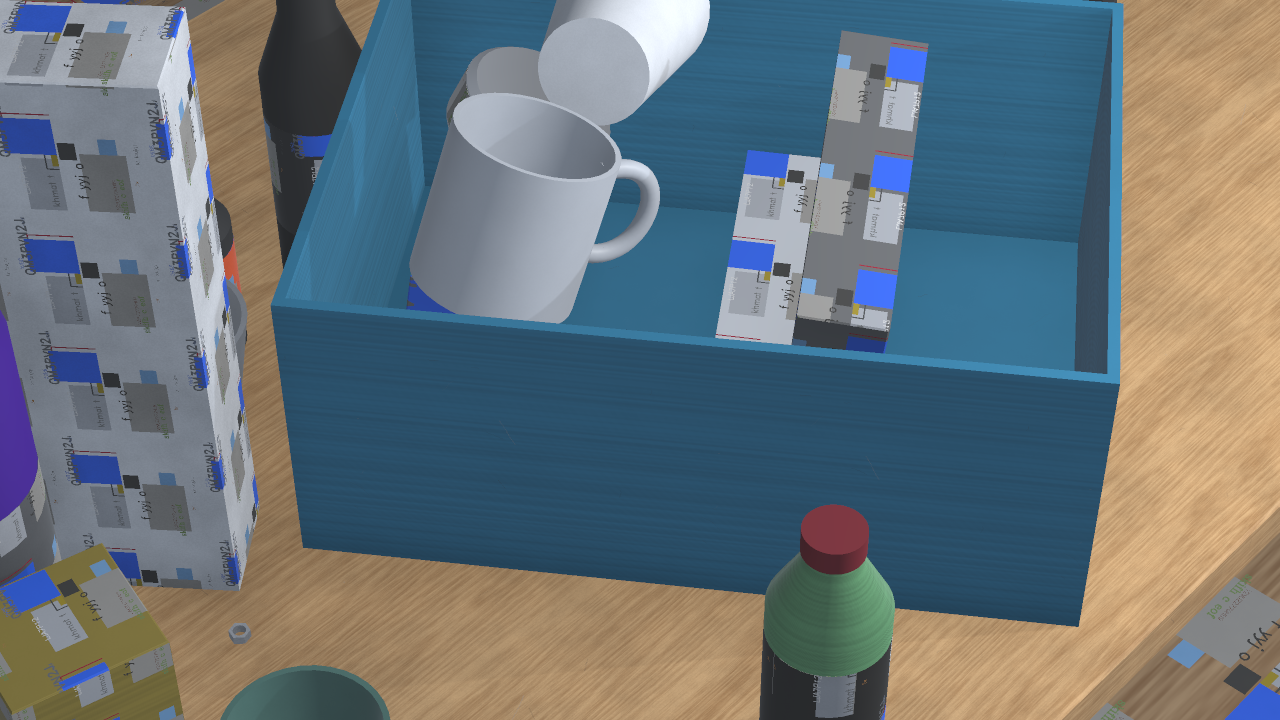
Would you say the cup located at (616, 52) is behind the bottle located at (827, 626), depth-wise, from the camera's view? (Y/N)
Y.
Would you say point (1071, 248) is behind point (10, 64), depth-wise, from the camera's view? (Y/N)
Y.
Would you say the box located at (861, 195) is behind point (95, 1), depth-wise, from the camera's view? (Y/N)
N.
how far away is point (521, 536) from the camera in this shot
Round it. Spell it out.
One hundred thirty-three centimetres.
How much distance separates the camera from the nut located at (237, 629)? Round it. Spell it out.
One hundred thirty-two centimetres.
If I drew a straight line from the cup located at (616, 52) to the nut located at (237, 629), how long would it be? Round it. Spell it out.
Thirty-five centimetres.
